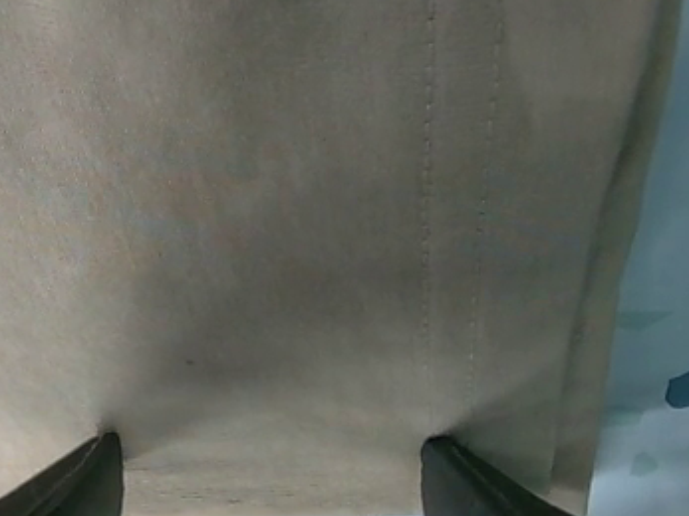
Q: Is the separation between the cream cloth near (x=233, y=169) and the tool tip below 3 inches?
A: Yes
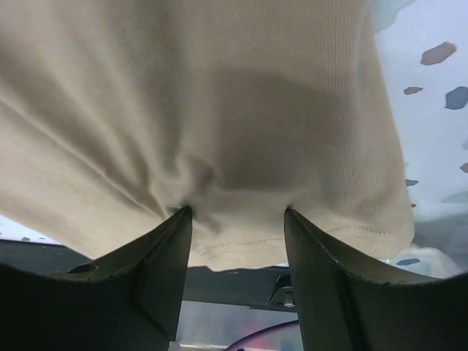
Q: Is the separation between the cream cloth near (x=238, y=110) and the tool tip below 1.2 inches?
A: No
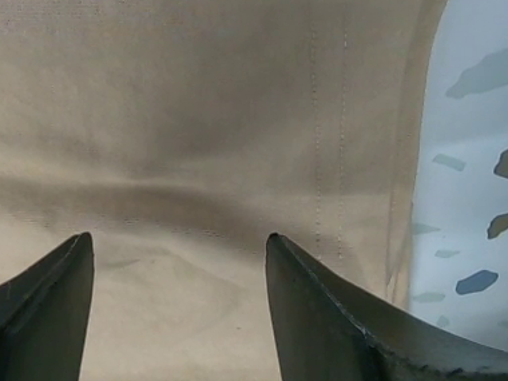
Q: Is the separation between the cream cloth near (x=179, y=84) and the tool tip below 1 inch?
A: No
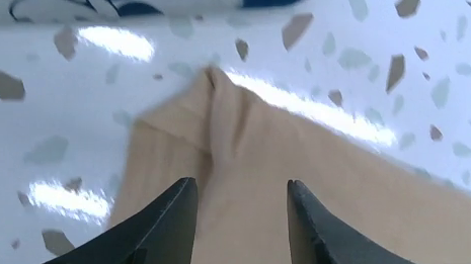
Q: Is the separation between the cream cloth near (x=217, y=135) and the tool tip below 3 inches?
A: No
